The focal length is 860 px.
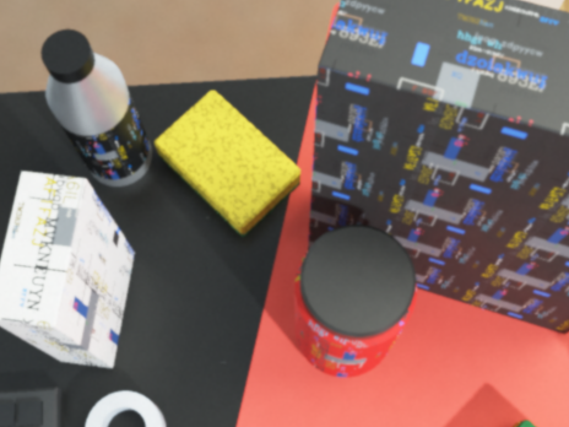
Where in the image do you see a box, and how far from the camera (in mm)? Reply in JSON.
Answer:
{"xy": [63, 271], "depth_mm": 472}

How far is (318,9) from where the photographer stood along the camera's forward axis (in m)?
1.216

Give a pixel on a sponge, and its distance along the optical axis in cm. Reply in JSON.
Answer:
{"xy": [228, 162], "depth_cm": 63.1}

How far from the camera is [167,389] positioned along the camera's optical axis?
23.86 inches

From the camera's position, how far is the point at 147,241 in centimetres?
64.1

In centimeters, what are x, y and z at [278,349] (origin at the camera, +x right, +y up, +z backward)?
(-0.4, -9.7, -61.4)

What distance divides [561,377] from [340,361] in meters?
0.176

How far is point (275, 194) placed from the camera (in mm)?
624

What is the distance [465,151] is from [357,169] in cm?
7.5

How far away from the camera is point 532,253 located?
48.3 centimetres

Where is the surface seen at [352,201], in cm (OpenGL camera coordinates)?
(3.9, 0.7, -49.9)

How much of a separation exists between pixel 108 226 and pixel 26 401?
0.475 ft

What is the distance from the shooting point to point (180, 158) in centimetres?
63.3

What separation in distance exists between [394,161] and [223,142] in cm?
23.5

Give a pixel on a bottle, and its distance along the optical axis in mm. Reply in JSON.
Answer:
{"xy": [95, 109], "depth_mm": 540}

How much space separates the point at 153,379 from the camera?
60.8 cm

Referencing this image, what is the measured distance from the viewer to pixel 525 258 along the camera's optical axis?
494 millimetres
